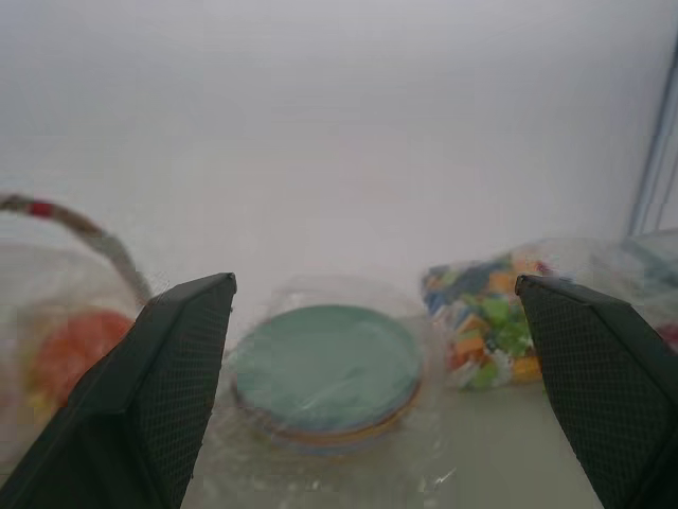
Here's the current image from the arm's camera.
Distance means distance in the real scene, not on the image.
Quick check: how far is the point at (x=553, y=314) from the point at (x=625, y=391)? Answer: 2.4 cm
Now find how far the point at (x=94, y=370) is from the point at (x=529, y=242). Answer: 72.1 cm
Which sits in front relative to the camera, the point at (x=553, y=314) or the point at (x=94, y=370)? Answer: The point at (x=94, y=370)
Is the point at (x=625, y=391) less than 20 cm away from where the picture was taken? Answer: Yes
Checking: how far is the point at (x=184, y=347) from the point at (x=441, y=271)? Answer: 57.2 cm
